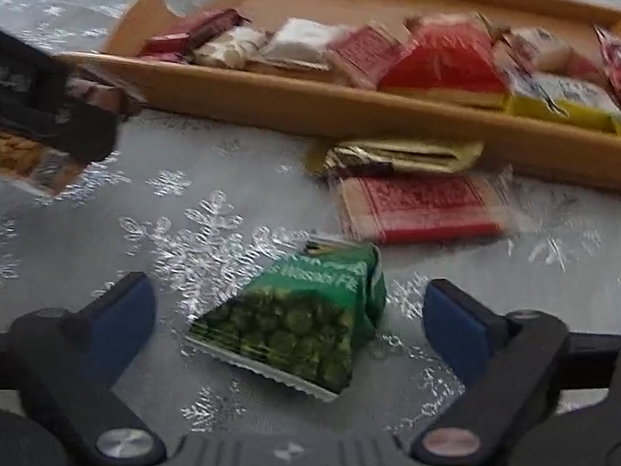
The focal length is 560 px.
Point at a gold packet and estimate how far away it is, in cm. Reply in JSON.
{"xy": [365, 156], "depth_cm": 22.2}
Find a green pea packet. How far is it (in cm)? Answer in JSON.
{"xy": [299, 321], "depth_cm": 13.7}
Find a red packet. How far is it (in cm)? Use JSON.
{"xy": [411, 207], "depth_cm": 20.1}
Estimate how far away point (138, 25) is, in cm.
31.8
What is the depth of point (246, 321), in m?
0.141
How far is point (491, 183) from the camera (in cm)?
22.5
